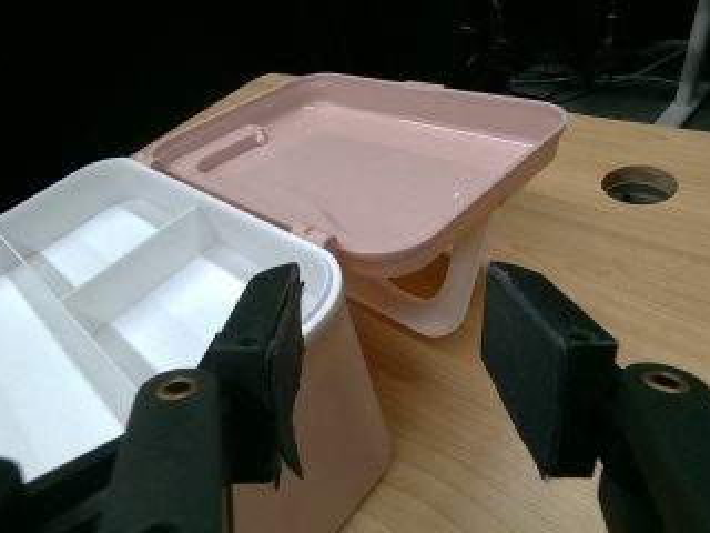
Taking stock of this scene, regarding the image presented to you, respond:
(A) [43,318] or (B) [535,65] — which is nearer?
(A) [43,318]

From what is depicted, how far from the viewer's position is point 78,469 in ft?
0.204

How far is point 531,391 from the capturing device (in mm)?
76

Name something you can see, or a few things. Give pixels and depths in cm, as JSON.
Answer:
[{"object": "tray", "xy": [83, 289], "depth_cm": 20.2}]

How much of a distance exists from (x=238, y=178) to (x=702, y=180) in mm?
330

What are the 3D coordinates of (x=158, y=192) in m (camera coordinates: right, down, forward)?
(-0.110, -0.042, 0.270)

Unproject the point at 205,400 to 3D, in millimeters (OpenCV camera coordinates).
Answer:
(-20, 18, 64)

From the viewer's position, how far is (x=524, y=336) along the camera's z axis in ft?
0.255

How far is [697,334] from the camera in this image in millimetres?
263

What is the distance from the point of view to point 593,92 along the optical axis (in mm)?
1725

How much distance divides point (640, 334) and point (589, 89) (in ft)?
5.710

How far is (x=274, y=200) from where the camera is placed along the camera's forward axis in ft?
0.859

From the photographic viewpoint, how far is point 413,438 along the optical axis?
255mm

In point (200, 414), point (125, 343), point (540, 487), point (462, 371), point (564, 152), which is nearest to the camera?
point (200, 414)

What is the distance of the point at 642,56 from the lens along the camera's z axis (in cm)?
178.2

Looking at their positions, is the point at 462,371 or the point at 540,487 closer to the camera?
the point at 540,487

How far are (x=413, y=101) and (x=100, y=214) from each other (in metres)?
0.211

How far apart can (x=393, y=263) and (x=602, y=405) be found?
13.3 cm
